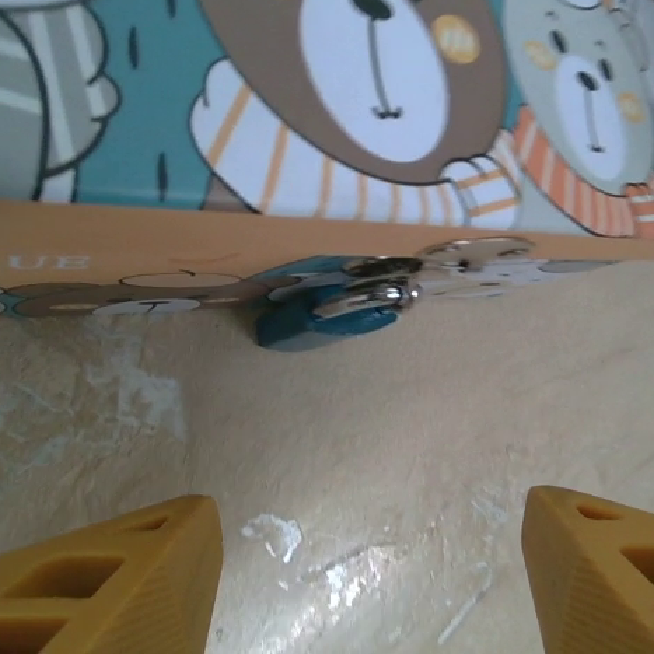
I need the distance between the fingertips and the orange tin near (341, 94).
A. 0.096 m
B. 0.136 m
C. 0.067 m
C
I need the distance between the fingertips and the tiny blue padlock near (327, 315).
A. 0.039 m
B. 0.066 m
A
